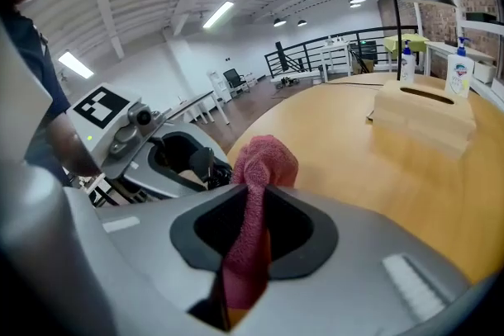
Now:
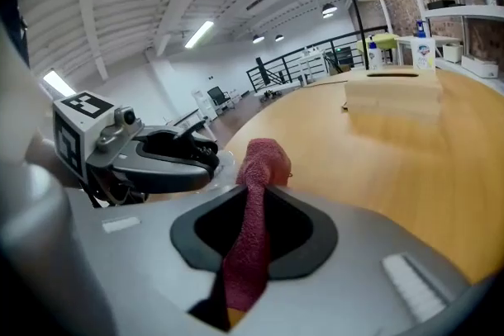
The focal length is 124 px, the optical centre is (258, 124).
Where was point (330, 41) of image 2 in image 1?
[356, 33]
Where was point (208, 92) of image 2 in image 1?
[224, 73]
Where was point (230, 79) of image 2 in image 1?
[248, 62]
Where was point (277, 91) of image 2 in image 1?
[294, 78]
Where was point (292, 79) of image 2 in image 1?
[312, 68]
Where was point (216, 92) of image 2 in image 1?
[232, 74]
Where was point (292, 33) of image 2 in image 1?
[315, 19]
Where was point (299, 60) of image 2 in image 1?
[321, 49]
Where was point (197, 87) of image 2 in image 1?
[214, 68]
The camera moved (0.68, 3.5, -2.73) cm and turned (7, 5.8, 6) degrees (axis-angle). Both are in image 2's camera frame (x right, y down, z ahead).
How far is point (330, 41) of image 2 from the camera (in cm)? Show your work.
Same point in image 1: (356, 33)
Lens distortion: too large to triangulate
Estimated depth ≈ 235.4 cm
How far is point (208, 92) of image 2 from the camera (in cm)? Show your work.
Same point in image 1: (224, 73)
Lens distortion: small
With the camera's turn undone = (224, 73) rotated by (-7, -5.8, -6) degrees = (207, 93)
Shift in x = 207 - 208 = -1 px, too small to triangulate
Estimated depth ≈ 377.2 cm
